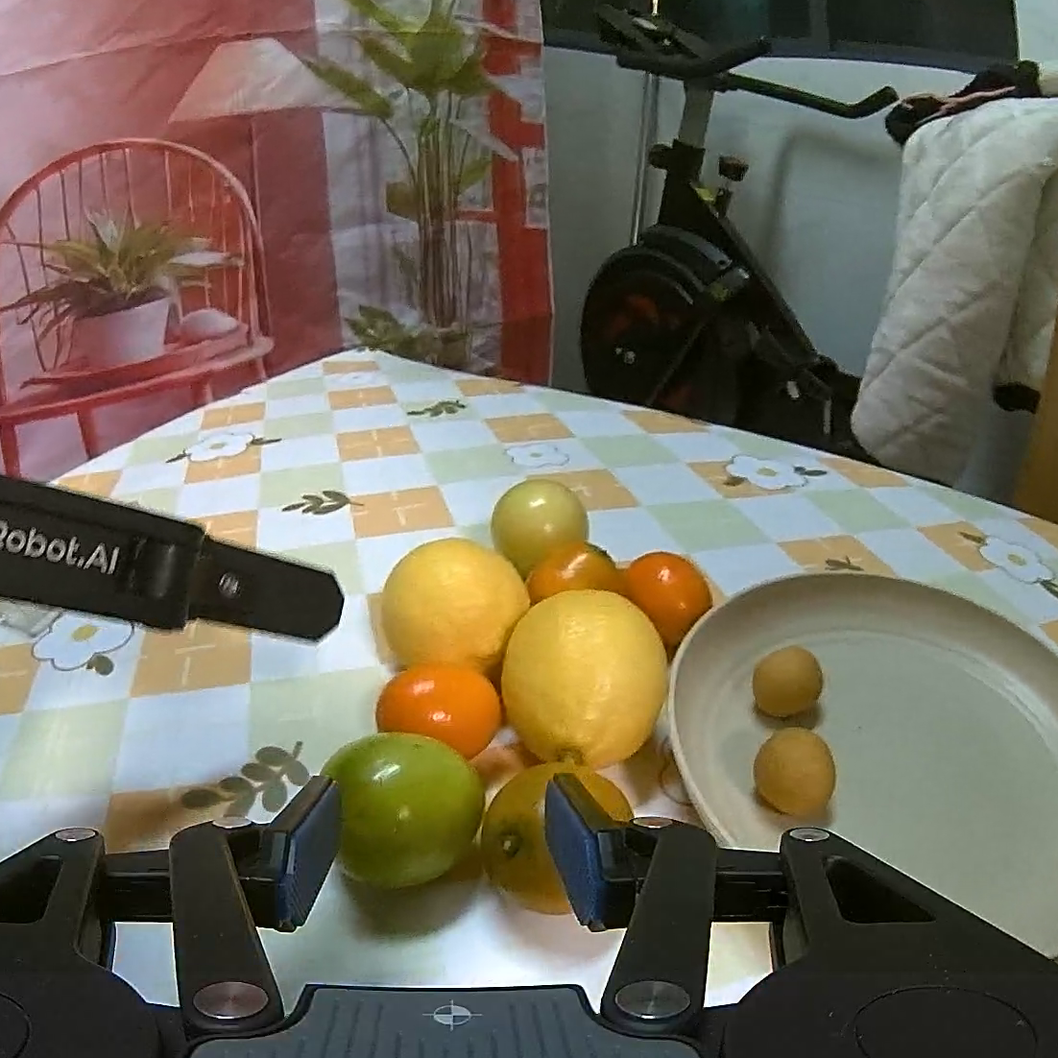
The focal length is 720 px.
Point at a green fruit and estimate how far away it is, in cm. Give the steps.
Location: (415, 798)
Opposite edges: (395, 732), (421, 883)
Size in the image = sqrt((421 - 395)^2 + (883 - 732)^2) = 153 px
Physical size ≈ 4.5 cm
Distance from the camera = focal length * physical size / size in the image = 720 * 4.5 / 153 = 21.2 cm
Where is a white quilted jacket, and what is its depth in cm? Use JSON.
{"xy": [969, 312], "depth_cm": 58.1}
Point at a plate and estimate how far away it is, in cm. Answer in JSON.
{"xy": [985, 767], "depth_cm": 21.7}
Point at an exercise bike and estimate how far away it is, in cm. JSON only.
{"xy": [692, 329], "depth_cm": 119.0}
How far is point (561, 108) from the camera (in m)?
1.30
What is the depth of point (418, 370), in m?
0.66
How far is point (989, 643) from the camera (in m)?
0.26
